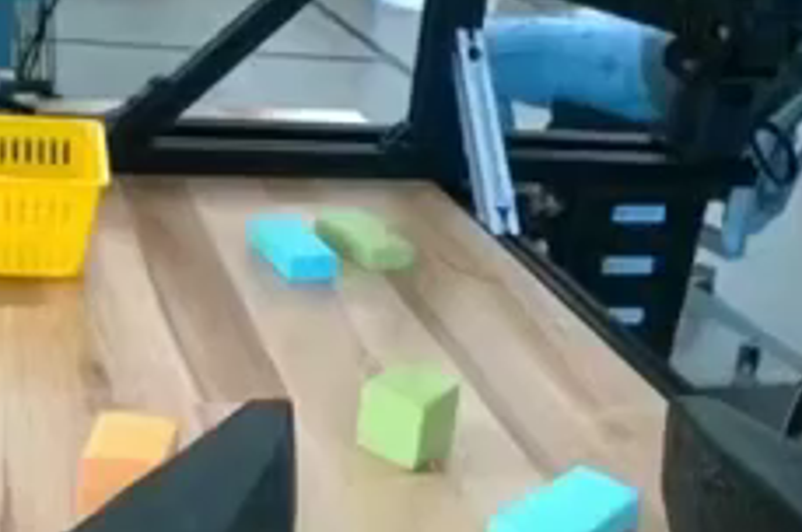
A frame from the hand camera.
<question>What is the true 3D distance from the small teal cube at pixel x=569, y=523 to the orange block at pixel x=131, y=439 (centimetres)?</question>
<answer>16cm.</answer>
<question>Determine whether the light green block at pixel x=404, y=428 is narrower than 1.8cm. (Y/N)</question>
<answer>N.</answer>
<question>Estimate the camera's range to the orange block at pixel x=131, y=439. (in centimetres)</question>
<answer>40cm.</answer>
<question>please estimate depth for the light green block at pixel x=404, y=428
(in centimetres)</question>
<answer>46cm.</answer>
